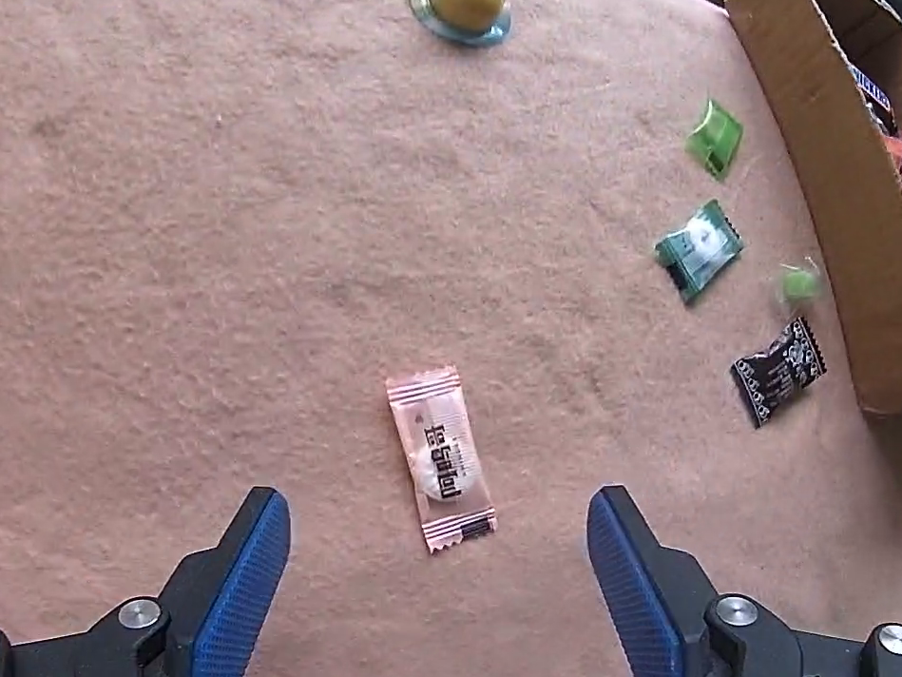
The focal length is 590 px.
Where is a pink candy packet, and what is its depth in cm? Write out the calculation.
Location: (429, 405)
Endpoints: (420, 373), (463, 539)
Size in the image = sqrt((463 - 420)**2 + (539 - 373)**2) = 171 px
Physical size ~ 5.0 cm
Depth = focal length * physical size / size in the image = 590 * 5.0 / 171 = 17.3 cm
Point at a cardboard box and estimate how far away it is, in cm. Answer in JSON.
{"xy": [803, 19], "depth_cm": 22.8}
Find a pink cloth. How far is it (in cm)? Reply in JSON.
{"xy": [80, 229], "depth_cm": 14.5}
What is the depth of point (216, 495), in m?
0.143
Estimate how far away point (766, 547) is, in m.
0.200
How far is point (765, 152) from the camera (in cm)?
25.9
